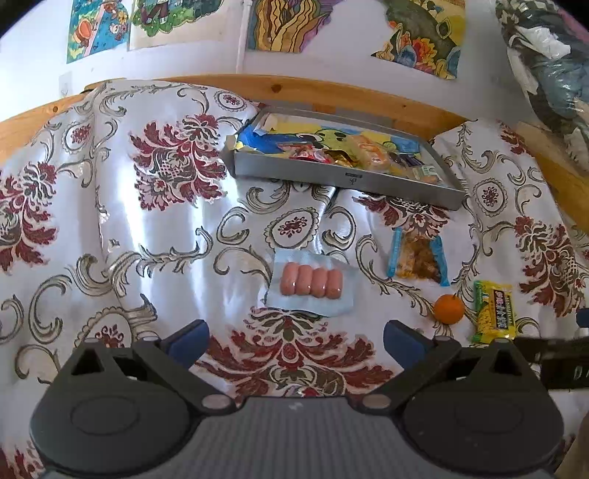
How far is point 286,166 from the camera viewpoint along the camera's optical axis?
1.198 feet

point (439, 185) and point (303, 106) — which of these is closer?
point (439, 185)

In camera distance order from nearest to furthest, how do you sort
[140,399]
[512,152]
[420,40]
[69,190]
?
[140,399], [69,190], [512,152], [420,40]

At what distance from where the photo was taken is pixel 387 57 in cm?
50.4

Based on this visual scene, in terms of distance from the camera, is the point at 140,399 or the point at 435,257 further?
the point at 435,257

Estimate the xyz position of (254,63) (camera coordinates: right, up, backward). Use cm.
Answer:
(-9.9, 44.6, -51.6)

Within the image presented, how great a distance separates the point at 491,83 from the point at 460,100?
134 mm

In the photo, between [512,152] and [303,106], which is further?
[303,106]

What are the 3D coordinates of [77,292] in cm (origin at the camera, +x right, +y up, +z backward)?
(-22.2, -3.6, -20.8)

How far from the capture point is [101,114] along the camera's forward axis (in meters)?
0.285

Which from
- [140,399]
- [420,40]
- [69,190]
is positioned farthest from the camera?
[420,40]

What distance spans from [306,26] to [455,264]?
23.14 inches

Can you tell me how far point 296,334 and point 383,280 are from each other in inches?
5.12

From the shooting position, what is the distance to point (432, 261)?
322mm

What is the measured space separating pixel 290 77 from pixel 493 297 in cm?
55.3

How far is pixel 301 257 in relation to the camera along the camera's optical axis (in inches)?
11.66

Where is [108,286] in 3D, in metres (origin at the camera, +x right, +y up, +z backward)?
(-0.194, -0.032, -0.232)

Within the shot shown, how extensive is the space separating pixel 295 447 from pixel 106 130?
1.330 feet

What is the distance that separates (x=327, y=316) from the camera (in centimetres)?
27.6

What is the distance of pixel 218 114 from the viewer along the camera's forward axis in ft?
1.314

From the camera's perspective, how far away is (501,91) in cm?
51.3

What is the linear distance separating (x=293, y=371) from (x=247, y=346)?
1.88 inches

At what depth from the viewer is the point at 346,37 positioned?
18.87 inches
